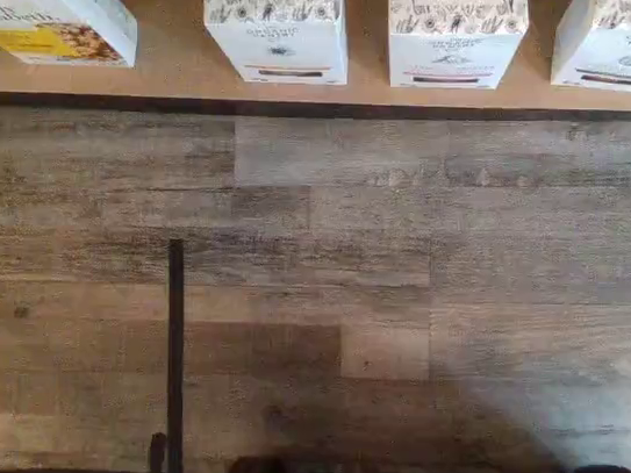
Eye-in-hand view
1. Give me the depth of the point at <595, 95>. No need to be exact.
around 78 centimeters
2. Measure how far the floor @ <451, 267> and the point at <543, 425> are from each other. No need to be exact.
around 22 centimeters
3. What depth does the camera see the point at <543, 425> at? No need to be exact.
around 82 centimeters
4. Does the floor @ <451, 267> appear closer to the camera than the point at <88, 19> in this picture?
no
